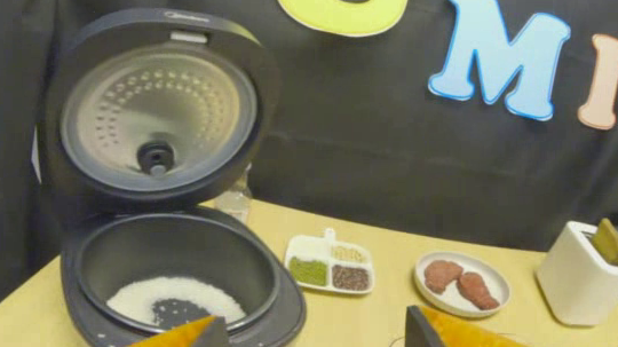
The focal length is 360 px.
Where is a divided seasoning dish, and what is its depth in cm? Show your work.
Location: (329, 265)
Edges: (285, 254), (372, 267)
Apparent size = sqrt((372 - 285)**2 + (267 - 254)**2) = 88 px
Physical size ~ 16.9 cm
Depth = focal length * physical size / apparent size = 360 * 16.9 / 88 = 69.1 cm
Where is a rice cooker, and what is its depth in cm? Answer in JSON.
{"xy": [177, 292], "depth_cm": 41.3}
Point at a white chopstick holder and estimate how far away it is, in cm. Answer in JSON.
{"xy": [586, 275], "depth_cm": 51.9}
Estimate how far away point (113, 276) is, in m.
0.36
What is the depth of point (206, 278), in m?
0.44
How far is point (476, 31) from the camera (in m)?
0.78
